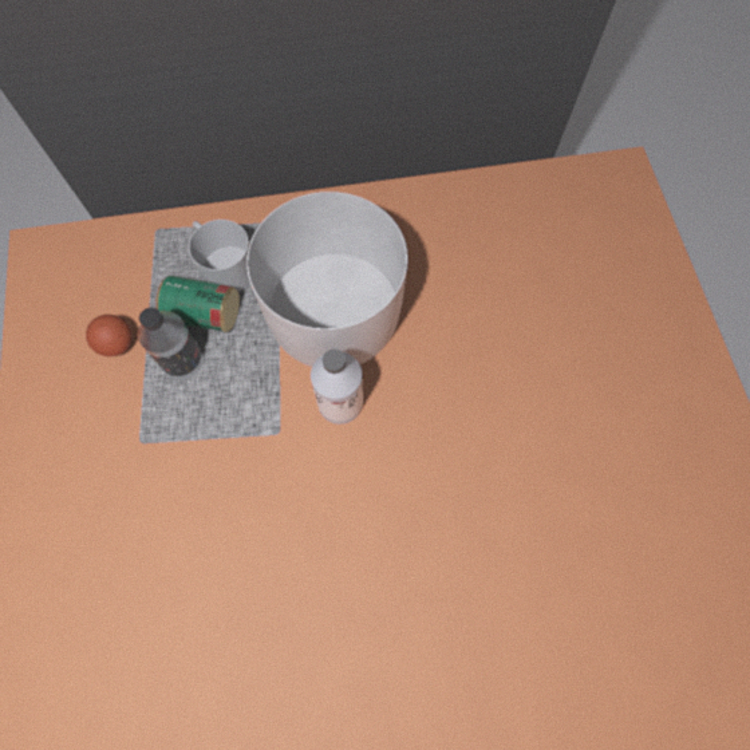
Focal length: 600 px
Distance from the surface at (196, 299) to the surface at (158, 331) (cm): 10.7 cm
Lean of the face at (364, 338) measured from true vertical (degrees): 1 deg
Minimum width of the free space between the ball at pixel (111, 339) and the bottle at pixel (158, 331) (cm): 4.6 cm
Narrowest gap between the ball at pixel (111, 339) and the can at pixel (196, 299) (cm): 4.8 cm
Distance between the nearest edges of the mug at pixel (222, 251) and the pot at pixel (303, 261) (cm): 3.6 cm
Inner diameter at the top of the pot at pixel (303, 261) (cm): 22.2 cm
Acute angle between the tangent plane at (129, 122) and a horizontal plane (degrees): 90 deg
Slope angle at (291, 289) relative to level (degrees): 0 deg
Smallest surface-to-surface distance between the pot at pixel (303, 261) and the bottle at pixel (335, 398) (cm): 1.5 cm
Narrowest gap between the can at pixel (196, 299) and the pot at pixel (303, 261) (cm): 4.3 cm
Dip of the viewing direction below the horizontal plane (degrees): 68 deg
